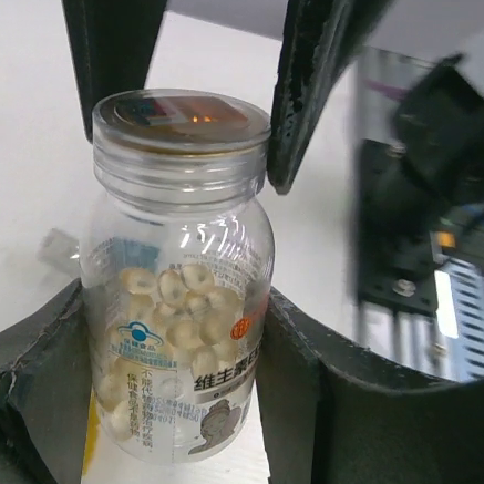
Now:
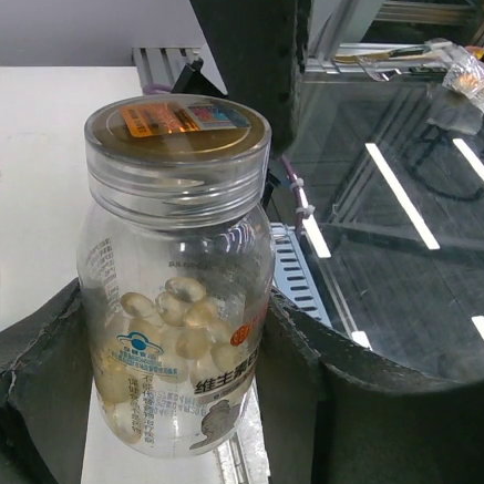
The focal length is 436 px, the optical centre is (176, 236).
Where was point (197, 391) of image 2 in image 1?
moved
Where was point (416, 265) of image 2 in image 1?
out of view
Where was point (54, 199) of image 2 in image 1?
hidden
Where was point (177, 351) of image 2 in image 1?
moved
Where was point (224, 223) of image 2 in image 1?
moved
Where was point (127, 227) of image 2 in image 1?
moved
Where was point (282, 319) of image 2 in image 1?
on the gripper
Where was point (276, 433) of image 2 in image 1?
on the gripper
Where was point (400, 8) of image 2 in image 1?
out of view
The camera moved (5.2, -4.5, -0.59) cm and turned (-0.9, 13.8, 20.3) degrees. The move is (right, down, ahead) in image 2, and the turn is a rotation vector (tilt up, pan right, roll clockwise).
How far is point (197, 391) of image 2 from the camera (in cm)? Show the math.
Same point in image 1: it moved, so can't triangulate
Depth by eye ≈ 10.8 cm
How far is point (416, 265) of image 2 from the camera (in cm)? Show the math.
Same point in image 1: out of view, so can't triangulate
Depth by eye ≈ 44.2 cm
